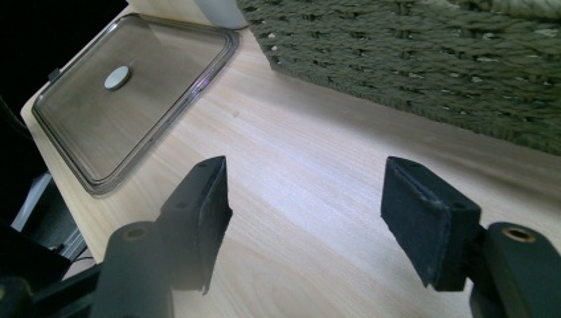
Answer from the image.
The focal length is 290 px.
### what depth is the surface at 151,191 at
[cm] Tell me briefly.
Around 22.4 cm.

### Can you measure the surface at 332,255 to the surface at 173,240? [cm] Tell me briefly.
roughly 9.7 cm

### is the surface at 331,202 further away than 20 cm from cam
No.

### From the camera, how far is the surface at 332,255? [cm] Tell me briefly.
Somewhere near 14.5 cm.

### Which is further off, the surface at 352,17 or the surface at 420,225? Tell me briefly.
The surface at 352,17 is further away.

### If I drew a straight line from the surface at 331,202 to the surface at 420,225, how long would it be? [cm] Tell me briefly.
approx 8.1 cm

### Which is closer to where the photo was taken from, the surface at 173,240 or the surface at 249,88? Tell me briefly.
The surface at 173,240 is in front.

